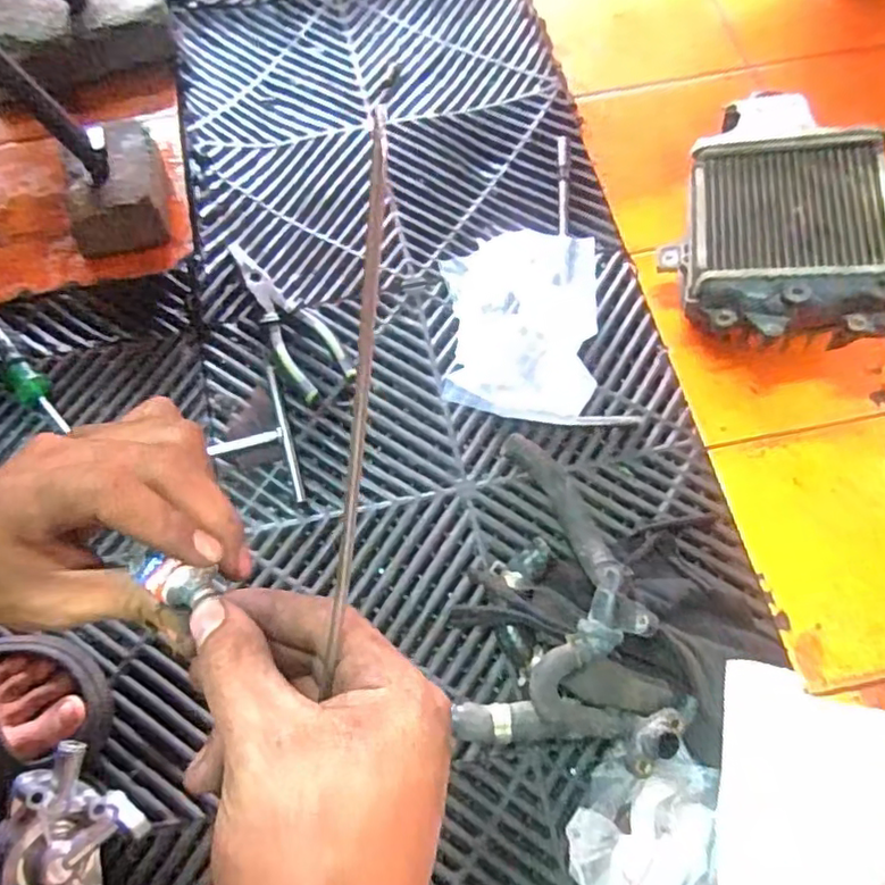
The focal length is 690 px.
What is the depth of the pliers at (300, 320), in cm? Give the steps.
Edge pixels: (227, 248), (321, 396)
True size across the line of sight ≈ 15.6 cm
Apparent size = sqrt((321 - 227)^2 + (396 - 248)^2) = 175 px
Depth = focal length * true size / apparent size = 690 * 15.6 / 175 = 61.5 cm
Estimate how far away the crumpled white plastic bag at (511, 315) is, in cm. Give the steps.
Edge pixels: (521, 230), (521, 421)
True size across the line of sight ≈ 16.7 cm
Apparent size = 421 - 230 = 191 px
Depth = focal length * true size / apparent size = 690 * 16.7 / 191 = 60.3 cm
